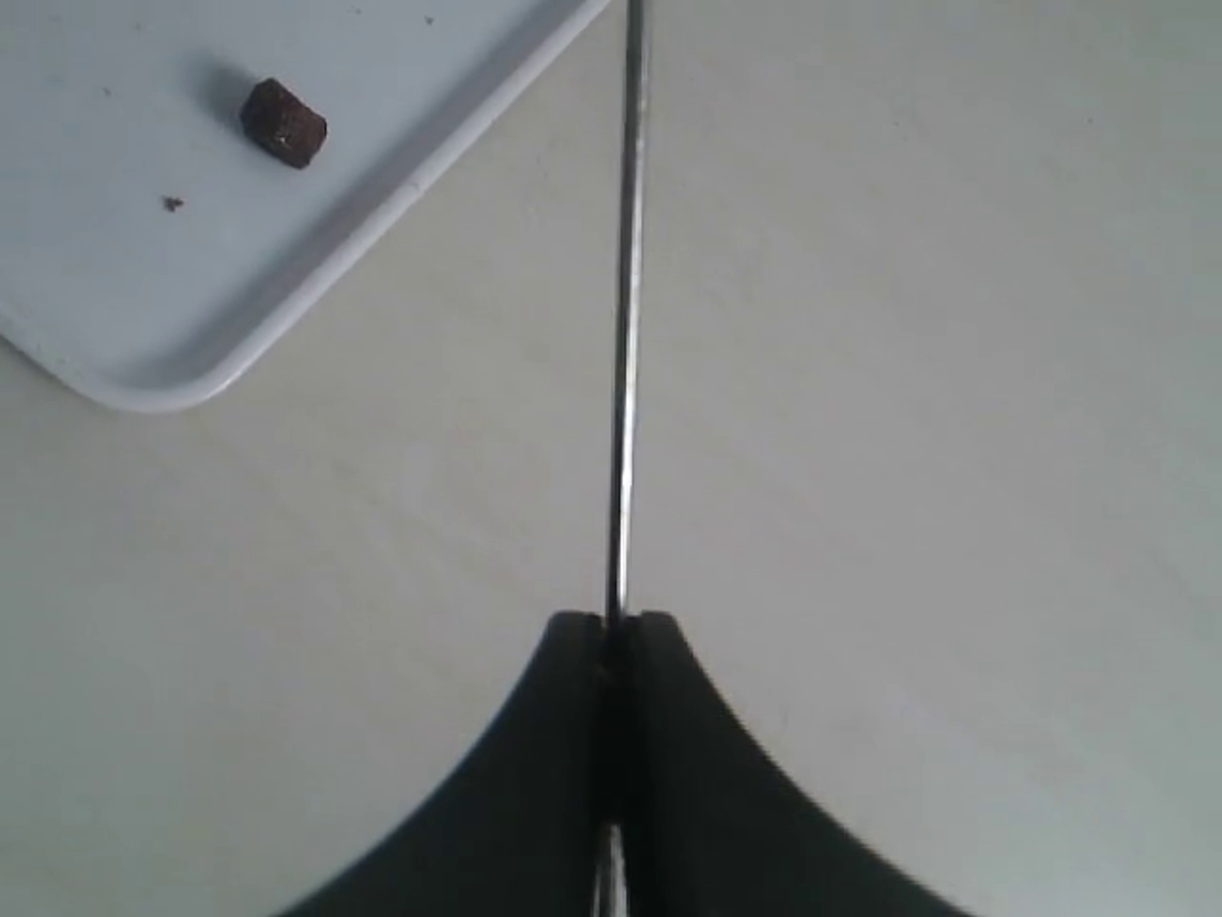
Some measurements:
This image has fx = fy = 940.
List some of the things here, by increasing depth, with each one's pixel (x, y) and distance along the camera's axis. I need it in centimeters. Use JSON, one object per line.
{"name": "white plastic tray", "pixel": [149, 255], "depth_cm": 29.1}
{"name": "dark brown cube", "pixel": [287, 128], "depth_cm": 29.9}

